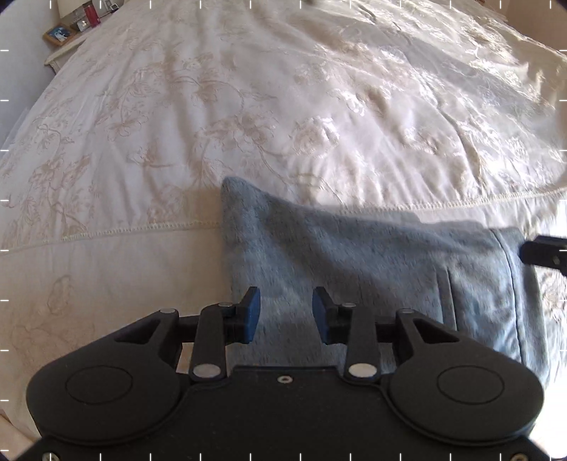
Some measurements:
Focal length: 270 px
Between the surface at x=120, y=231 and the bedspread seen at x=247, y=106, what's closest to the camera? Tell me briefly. The surface at x=120, y=231.
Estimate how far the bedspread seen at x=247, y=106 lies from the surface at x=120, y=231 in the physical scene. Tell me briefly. Just about 205 mm.
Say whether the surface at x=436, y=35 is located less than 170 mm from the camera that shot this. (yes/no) No.
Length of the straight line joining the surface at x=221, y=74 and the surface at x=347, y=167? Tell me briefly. 237 mm
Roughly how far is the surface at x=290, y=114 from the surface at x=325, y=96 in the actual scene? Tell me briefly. roughly 56 mm
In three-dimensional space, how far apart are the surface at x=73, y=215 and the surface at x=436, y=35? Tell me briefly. Around 732 mm.
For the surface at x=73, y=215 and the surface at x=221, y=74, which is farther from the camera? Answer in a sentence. The surface at x=221, y=74 is further away.
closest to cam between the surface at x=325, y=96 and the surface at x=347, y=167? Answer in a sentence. I'd say the surface at x=347, y=167.
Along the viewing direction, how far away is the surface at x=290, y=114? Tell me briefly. About 284 mm from the camera.
